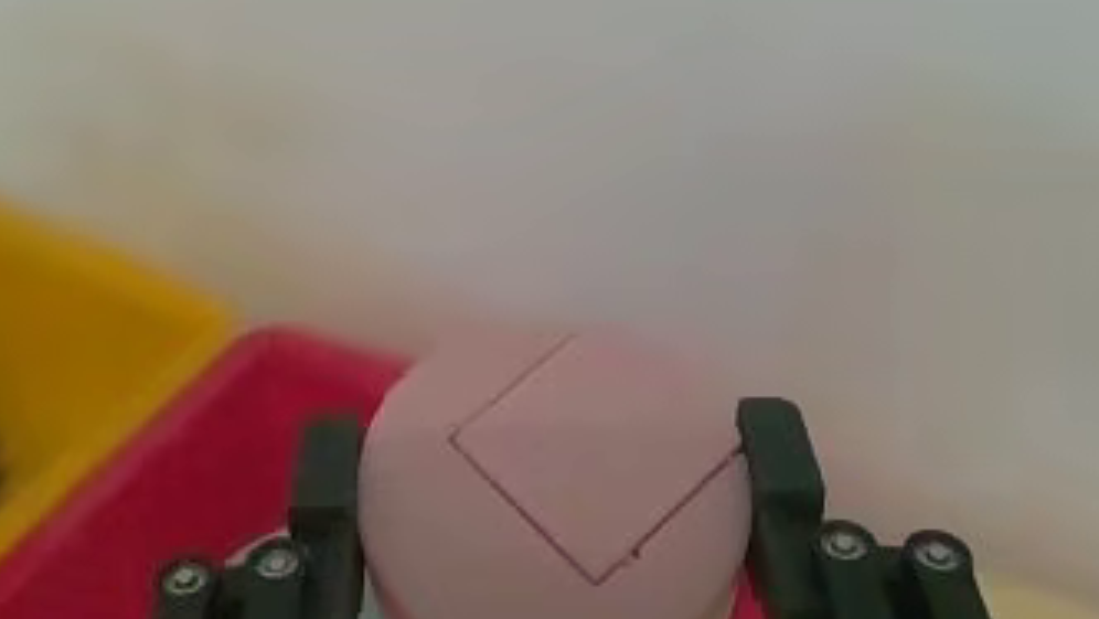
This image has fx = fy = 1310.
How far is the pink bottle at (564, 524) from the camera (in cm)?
15.8
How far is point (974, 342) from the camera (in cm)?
35.5
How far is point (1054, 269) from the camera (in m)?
0.331
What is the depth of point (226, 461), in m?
0.334
